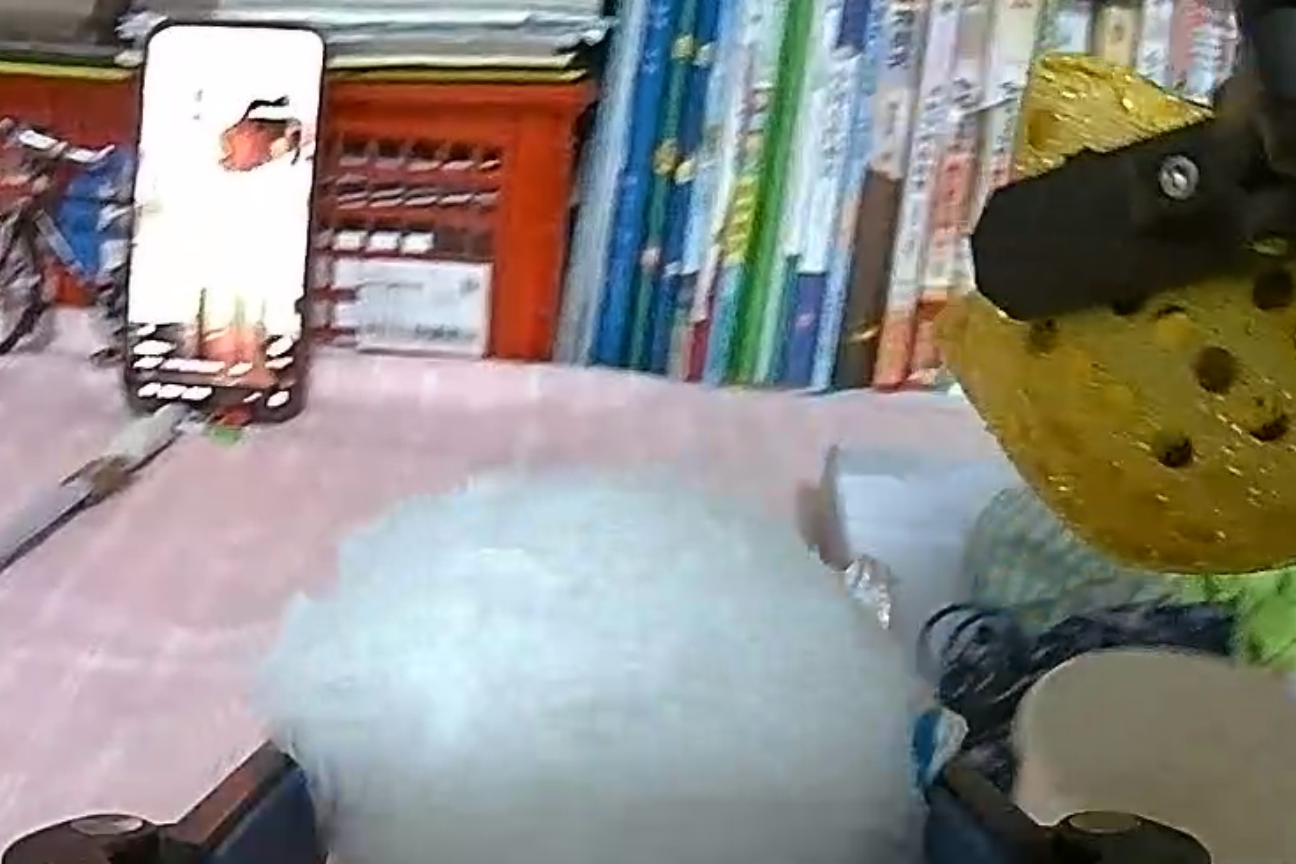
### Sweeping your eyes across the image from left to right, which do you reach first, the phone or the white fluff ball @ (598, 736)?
the phone

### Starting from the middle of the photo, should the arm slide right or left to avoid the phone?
right

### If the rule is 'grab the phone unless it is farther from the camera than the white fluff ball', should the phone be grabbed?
no

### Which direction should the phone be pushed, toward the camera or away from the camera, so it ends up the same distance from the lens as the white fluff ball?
toward the camera

